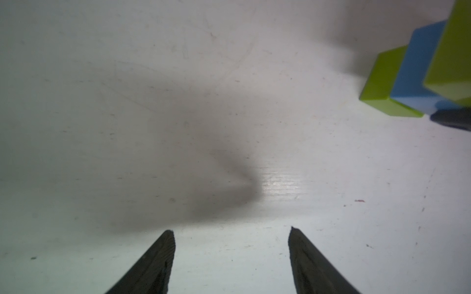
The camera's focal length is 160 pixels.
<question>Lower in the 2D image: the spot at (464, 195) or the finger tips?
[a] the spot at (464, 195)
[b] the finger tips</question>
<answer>b</answer>
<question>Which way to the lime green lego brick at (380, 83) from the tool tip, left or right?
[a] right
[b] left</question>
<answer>a</answer>
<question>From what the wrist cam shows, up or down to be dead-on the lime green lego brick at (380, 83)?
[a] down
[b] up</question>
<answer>b</answer>
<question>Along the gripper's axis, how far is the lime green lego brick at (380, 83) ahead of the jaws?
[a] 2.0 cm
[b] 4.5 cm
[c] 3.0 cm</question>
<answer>b</answer>
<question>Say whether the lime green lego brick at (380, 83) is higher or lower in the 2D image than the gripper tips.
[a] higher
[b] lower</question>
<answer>a</answer>
